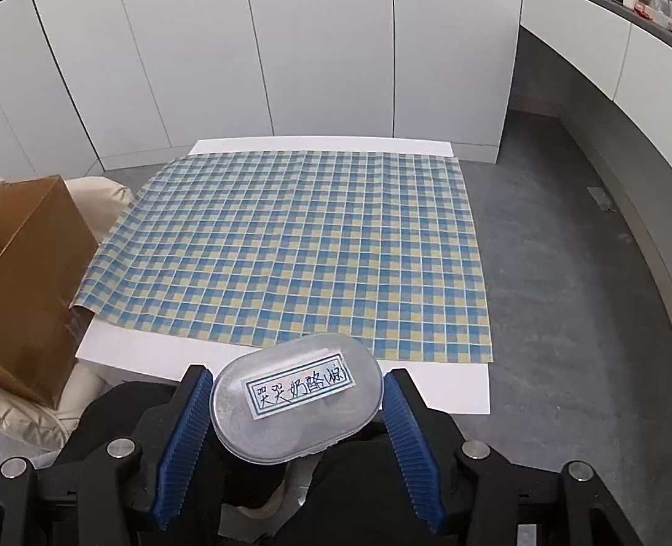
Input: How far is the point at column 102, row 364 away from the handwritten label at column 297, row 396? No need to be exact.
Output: 46 cm
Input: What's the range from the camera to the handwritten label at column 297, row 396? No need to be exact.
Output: 12 cm
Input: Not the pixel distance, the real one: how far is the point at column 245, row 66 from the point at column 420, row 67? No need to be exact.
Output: 63 cm
